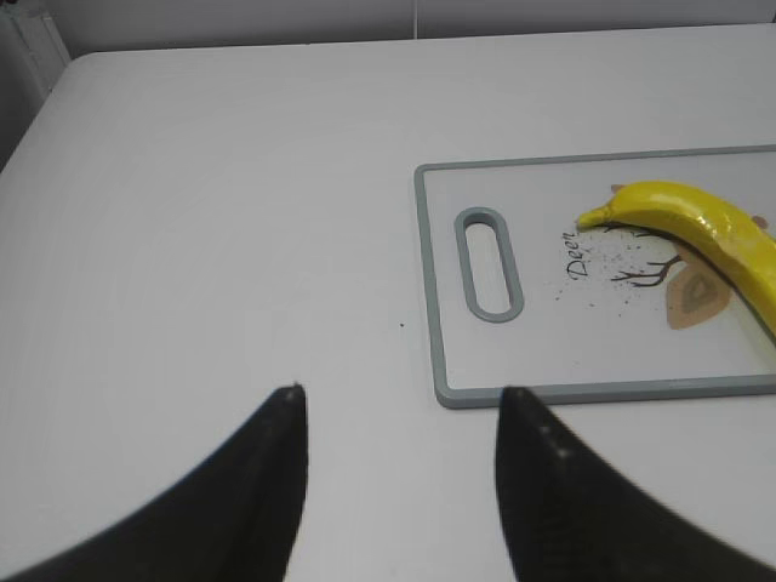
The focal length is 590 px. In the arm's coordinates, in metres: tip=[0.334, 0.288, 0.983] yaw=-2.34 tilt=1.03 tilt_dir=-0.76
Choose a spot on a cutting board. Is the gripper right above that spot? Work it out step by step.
Cutting board: at (485, 382)
Where the gripper would land: below the picture
Error right in the picture ≈ 0.053 m
Error up in the picture ≈ 0.136 m
Picture right, in the arm's axes = (cos(yaw), sin(yaw)) = (cos(-2.34), sin(-2.34)) = (-0.696, -0.718)
Picture up, in the arm's axes = (-sin(yaw), cos(yaw)) = (0.718, -0.696)
Move = error right · picture right + error up · picture up = 0.053 · (-0.696, -0.718) + 0.136 · (0.718, -0.696) = (0.061, -0.133) m
Target = tip + move = (0.334, 0.288) + (0.061, -0.133) = (0.395, 0.155) m
Distance to move = √(0.061² + (-0.133)²) = 0.146 m
Lined up (within 0.02 m)? 0.146 ≥ 0.02, so no
